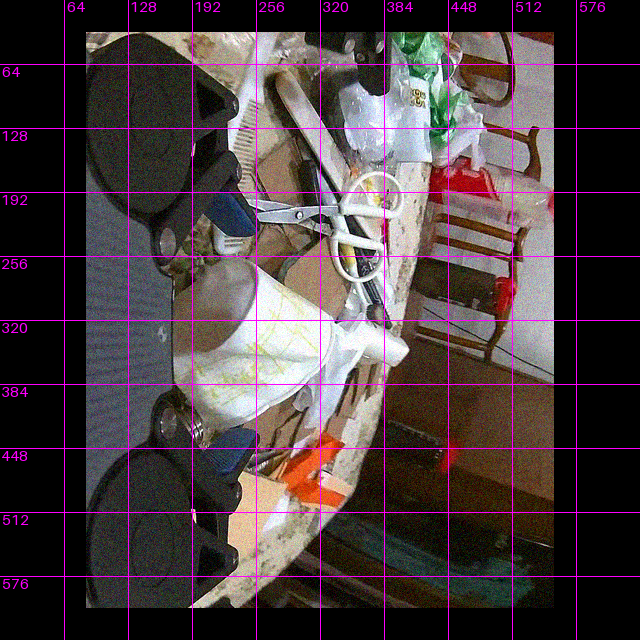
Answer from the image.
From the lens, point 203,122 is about 64mm away.
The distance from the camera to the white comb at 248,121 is 146mm.
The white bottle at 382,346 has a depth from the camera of 275mm.
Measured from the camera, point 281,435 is 249mm away.
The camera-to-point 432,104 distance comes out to 263mm.
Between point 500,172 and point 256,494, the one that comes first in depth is point 256,494.
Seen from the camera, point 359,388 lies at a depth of 384mm.
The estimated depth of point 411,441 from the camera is 539mm.
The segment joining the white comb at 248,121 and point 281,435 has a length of 236mm.
